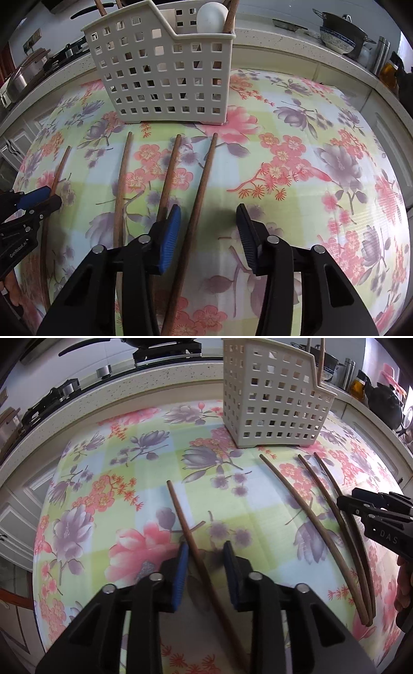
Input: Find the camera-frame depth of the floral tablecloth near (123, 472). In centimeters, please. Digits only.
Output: 18.4
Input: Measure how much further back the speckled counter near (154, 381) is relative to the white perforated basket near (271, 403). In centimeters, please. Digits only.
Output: 6.9
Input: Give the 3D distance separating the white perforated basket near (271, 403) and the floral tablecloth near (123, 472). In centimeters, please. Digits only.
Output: 20.0
